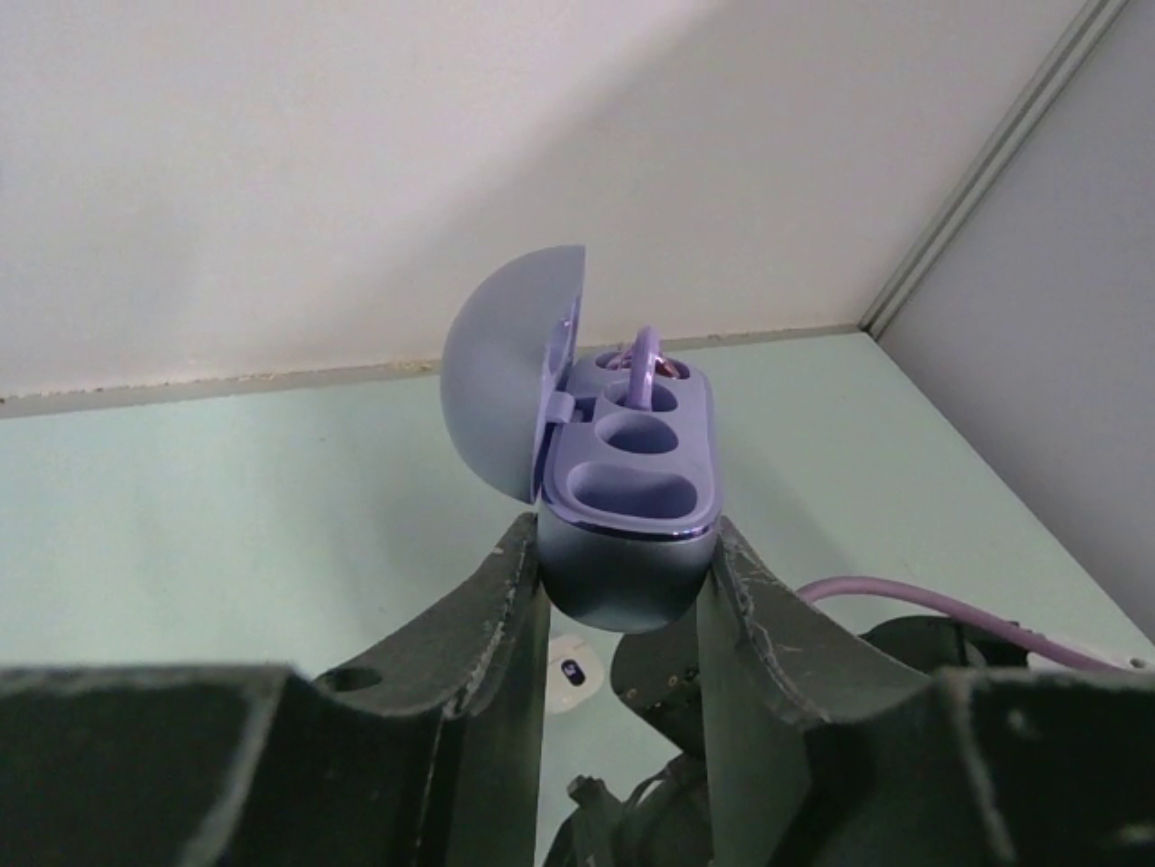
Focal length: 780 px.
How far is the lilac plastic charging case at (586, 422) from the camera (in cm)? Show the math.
Physical size ≈ 6.3 cm
Edges: (494, 276), (695, 595)
Size in the image = √((695 − 494)² + (595 − 276)²) = 377 px
Depth = focal length × physical size / size in the image = 780 × 6.3 / 377 = 13.0 cm
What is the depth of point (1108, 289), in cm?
84.2
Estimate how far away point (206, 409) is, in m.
0.576
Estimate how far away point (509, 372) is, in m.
0.121
